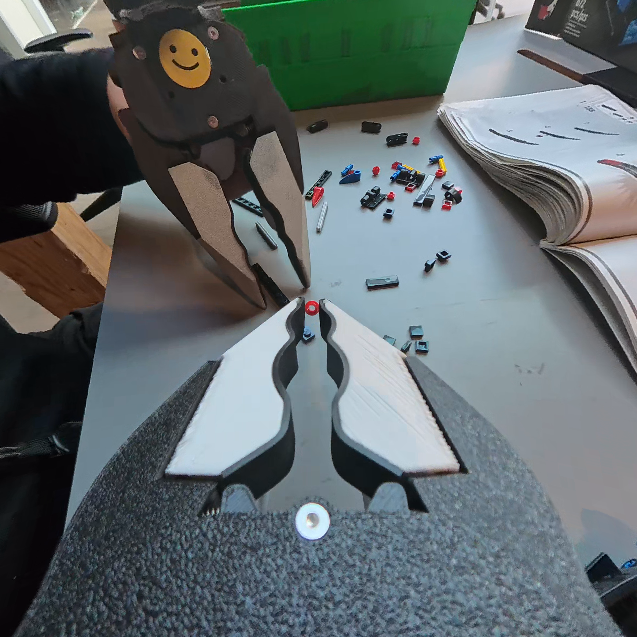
[request] how far between pixel (288,31) and pixel (376,147)
Answer in m.
[reply] 0.161 metres
[request] What distance separates pixel (376,147) from the camera in m?
[reply] 0.345 metres
[request] Which is the more distant of pixel (288,31) and pixel (124,405)?
[reply] Pixel (288,31)
